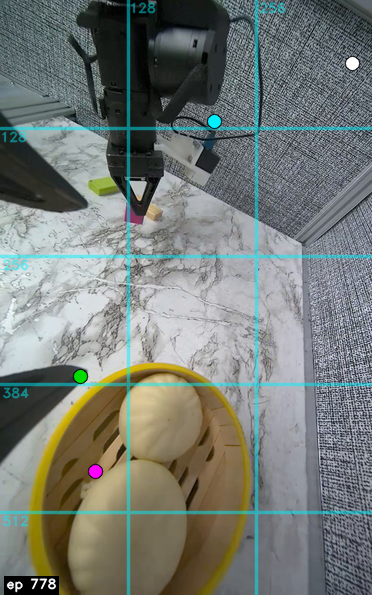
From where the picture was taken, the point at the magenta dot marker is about 0.180 m away.
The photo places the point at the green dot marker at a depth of 0.086 m.
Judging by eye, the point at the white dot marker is 0.401 m from the camera.
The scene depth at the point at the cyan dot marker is 0.526 m.
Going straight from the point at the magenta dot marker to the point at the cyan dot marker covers 0.689 m.
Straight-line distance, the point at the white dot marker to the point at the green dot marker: 0.657 m.
